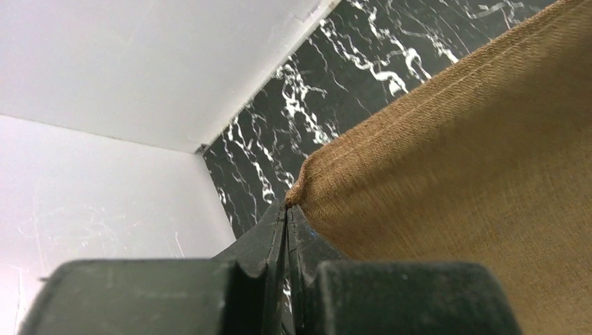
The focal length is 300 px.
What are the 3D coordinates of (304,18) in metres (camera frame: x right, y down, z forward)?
(0.025, -0.276, 0.545)

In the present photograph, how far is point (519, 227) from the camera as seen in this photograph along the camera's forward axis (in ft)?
0.61

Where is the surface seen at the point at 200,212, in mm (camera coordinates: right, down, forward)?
(-176, 83, 592)

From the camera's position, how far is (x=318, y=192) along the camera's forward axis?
150mm

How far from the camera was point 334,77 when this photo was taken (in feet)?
1.65

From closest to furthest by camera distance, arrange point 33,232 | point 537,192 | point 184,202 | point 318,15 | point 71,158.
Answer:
point 537,192
point 33,232
point 71,158
point 318,15
point 184,202

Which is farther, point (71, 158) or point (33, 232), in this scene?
point (71, 158)

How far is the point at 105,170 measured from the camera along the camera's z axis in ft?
1.63

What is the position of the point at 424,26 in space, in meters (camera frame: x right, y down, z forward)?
(0.190, -0.203, 0.424)

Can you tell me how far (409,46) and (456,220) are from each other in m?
0.34

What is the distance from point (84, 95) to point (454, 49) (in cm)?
55.1

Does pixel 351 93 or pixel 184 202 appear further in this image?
pixel 184 202

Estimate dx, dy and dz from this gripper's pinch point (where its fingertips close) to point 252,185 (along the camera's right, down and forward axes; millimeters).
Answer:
(-70, 11, 429)

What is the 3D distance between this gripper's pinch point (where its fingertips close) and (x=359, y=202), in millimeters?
39

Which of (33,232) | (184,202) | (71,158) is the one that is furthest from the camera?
(184,202)

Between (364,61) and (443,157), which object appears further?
(364,61)

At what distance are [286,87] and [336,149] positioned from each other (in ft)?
1.42

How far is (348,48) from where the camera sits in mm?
494

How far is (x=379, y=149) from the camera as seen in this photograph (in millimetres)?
152

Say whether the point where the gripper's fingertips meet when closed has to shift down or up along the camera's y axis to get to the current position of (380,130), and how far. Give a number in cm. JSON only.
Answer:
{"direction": "up", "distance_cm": 3.8}

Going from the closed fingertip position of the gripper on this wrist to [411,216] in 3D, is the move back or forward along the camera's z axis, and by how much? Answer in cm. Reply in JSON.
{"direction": "forward", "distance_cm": 2.0}

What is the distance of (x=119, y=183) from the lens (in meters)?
0.50

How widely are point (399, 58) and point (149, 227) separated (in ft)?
1.53

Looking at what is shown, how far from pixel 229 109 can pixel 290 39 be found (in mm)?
189

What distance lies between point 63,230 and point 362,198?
1.356 ft

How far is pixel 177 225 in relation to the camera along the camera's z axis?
531mm

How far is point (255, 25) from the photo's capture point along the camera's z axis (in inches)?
20.43
